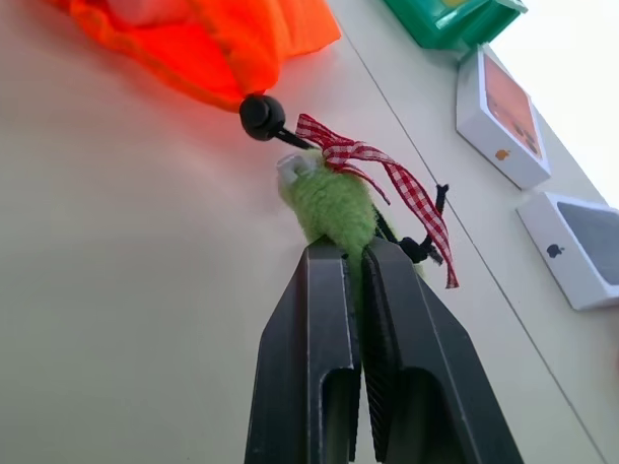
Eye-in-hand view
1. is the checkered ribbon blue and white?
no, the checkered ribbon is red and white.
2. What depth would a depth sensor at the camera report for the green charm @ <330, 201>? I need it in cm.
9.7 centimetres
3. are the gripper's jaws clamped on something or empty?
they're clamped on a fuzzy green thing.
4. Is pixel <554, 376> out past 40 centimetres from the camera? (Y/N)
N
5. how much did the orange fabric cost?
can't tell from the photo
